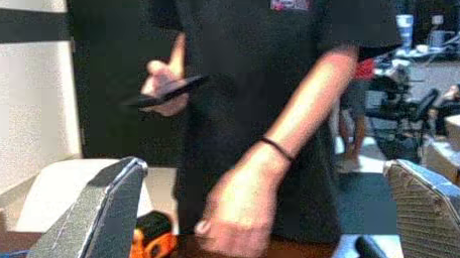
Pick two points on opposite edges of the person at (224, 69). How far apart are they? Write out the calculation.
Actual size ≈ 36.3 cm
Edges: (146, 69), (355, 69)
Size in pixels = 355 - 146 = 209 px
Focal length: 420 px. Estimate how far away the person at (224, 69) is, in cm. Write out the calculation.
Distance = focal length × actual size / size in pixels = 420 × 36.3 / 209 = 72.9 cm
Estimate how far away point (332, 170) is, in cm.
81.2
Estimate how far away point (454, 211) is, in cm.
8.2
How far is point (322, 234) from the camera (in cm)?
76.1
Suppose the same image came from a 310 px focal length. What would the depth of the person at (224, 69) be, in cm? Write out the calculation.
Distance = focal length × actual size / size in pixels = 310 × 36.3 / 209 = 53.8 cm
